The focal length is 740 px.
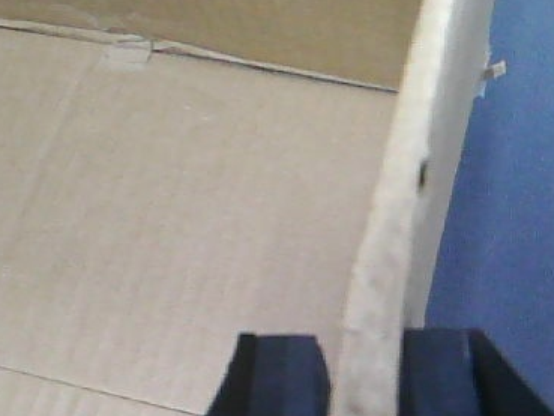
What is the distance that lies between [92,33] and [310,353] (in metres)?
0.284

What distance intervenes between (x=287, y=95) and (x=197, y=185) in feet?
0.186

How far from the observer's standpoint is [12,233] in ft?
1.064

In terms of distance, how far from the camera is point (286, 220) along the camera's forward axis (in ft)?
1.012

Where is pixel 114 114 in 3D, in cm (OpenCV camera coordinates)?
(-7.1, -4.1, 33.8)

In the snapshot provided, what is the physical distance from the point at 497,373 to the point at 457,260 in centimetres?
31.7

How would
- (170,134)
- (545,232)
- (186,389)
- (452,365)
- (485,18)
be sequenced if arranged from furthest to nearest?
(545,232), (170,134), (186,389), (485,18), (452,365)

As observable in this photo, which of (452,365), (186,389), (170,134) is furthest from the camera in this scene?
(170,134)

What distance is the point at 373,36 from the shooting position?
0.301 m

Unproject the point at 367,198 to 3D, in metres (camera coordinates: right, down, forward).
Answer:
(0.039, -0.004, 0.322)

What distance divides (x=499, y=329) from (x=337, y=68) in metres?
0.197

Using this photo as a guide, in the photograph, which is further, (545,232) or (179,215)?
(545,232)

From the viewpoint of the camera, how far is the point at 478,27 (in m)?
0.177

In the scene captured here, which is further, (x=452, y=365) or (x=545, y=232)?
(x=545, y=232)

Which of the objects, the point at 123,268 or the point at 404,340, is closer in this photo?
the point at 404,340

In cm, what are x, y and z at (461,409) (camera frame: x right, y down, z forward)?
(2.2, 2.4, 8.9)

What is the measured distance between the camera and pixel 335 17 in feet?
0.956

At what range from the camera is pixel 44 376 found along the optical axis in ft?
0.974

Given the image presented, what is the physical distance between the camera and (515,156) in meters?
0.463

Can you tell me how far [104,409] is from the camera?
287 millimetres

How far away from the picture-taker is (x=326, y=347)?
28.6 cm

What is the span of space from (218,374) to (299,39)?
139mm

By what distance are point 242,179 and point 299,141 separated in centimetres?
3.0
